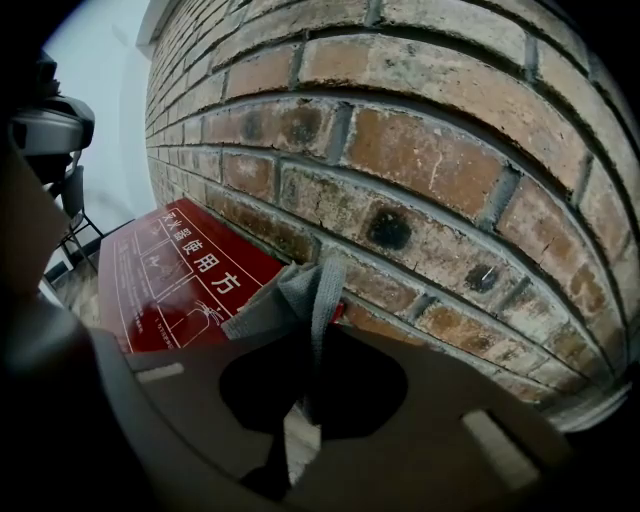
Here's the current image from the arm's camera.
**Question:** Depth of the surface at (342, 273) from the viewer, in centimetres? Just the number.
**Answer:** 10.5

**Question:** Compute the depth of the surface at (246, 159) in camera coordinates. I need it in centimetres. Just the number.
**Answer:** 15.2

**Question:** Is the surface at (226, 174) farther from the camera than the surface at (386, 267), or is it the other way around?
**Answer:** surface at (226, 174)

